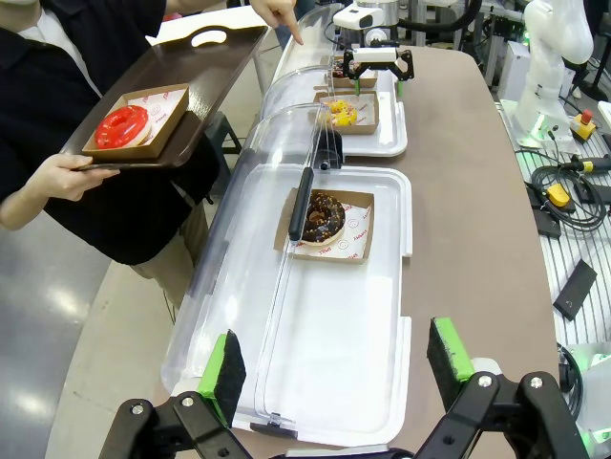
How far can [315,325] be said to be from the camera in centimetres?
47.8

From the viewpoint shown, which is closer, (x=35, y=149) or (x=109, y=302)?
(x=35, y=149)

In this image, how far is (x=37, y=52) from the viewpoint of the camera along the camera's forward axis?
14.40 inches

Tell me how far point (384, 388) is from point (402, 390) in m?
0.026

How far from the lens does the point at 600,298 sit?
0.568 meters

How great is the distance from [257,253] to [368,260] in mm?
176

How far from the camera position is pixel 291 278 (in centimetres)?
52.6

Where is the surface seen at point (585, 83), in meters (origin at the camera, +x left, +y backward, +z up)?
(-2.387, -2.027, 1.275)

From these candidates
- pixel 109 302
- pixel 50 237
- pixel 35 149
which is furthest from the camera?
pixel 50 237

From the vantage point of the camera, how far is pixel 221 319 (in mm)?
487

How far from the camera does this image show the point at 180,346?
1.464 feet

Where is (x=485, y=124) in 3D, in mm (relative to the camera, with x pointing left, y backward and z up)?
(-416, -696, 251)

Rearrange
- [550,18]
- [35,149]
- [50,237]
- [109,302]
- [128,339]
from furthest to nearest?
[50,237] → [109,302] → [128,339] → [550,18] → [35,149]

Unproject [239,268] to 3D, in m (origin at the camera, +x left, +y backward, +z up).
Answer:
(0.102, -0.534, -0.053)

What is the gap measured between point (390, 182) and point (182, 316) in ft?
1.344

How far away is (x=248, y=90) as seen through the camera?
2430mm

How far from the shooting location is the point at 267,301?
0.504 m

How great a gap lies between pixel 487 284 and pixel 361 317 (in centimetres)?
21.0

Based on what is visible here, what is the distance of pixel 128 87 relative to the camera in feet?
1.516

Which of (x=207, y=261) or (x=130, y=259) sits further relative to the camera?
(x=130, y=259)

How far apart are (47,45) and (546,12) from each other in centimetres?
107.7

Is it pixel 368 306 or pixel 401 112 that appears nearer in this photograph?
pixel 368 306

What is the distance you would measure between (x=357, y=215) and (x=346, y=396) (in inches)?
11.21
